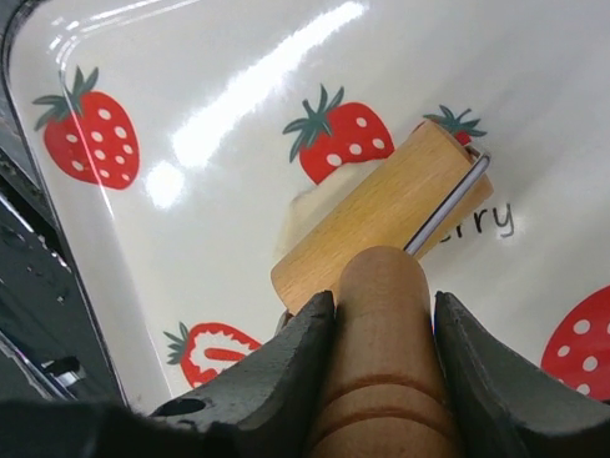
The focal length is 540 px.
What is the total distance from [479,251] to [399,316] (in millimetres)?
152

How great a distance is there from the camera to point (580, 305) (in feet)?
0.82

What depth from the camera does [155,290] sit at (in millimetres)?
312

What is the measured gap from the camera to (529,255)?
252mm

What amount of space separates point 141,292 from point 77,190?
0.06 meters

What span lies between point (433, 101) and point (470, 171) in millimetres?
62

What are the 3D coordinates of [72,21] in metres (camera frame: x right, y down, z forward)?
(-0.114, -0.103, 0.292)

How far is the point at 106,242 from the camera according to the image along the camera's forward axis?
311 millimetres

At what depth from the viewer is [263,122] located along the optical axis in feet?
0.91

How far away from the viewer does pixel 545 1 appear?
23.1cm

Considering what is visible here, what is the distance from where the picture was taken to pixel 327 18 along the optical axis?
0.26 metres

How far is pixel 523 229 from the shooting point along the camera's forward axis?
25.1 centimetres

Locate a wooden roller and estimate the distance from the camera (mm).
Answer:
(383, 217), 210 mm

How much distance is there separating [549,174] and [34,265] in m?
0.29

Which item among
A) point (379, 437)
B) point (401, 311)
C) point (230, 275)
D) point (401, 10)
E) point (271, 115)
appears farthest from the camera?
point (230, 275)

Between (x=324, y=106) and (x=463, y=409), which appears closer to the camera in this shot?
(x=463, y=409)

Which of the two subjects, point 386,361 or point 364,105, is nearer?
point 386,361

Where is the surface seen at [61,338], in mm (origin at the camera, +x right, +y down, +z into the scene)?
(-139, 64, 337)
